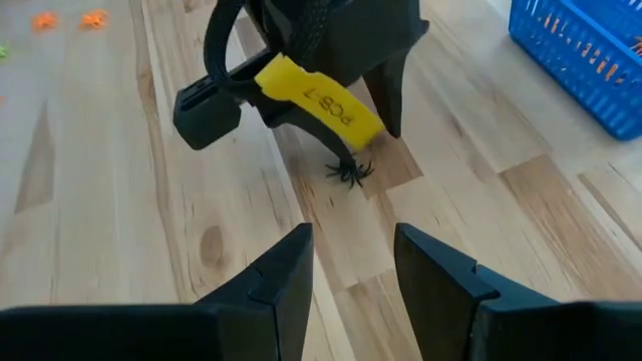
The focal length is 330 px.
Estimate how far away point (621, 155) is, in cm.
21.4
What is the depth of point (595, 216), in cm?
19.9
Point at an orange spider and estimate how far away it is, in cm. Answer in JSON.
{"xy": [45, 20], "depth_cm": 36.7}
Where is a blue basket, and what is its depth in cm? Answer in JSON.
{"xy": [576, 34], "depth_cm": 21.0}
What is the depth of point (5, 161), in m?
0.280
